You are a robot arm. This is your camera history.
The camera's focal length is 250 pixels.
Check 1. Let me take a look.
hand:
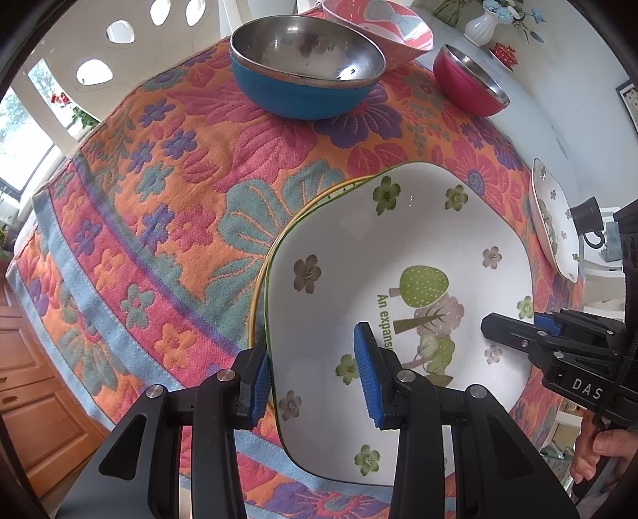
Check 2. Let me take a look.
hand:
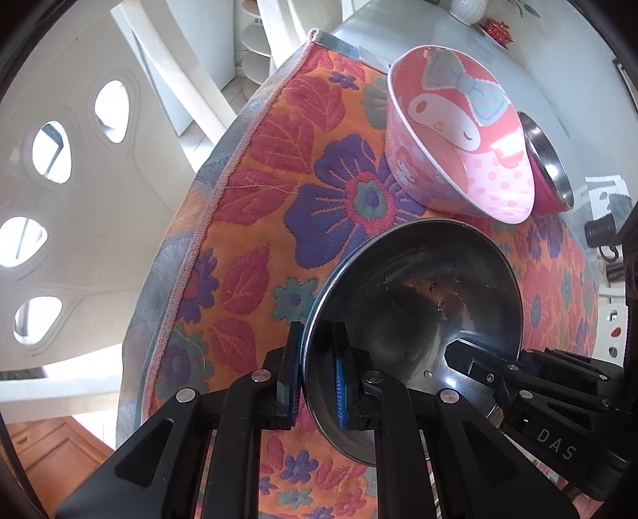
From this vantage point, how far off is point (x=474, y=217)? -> 0.164 m
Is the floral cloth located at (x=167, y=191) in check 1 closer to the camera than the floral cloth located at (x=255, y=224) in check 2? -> no
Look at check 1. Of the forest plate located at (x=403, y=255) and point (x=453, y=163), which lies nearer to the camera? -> the forest plate located at (x=403, y=255)
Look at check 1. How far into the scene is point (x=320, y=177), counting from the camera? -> 0.176 m
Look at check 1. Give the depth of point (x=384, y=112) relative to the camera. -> 0.207 m
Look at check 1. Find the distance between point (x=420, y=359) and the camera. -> 0.134 m
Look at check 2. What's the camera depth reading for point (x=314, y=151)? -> 0.140 m
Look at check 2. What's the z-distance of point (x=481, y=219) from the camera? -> 0.166 m
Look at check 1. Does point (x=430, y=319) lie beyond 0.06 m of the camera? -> yes
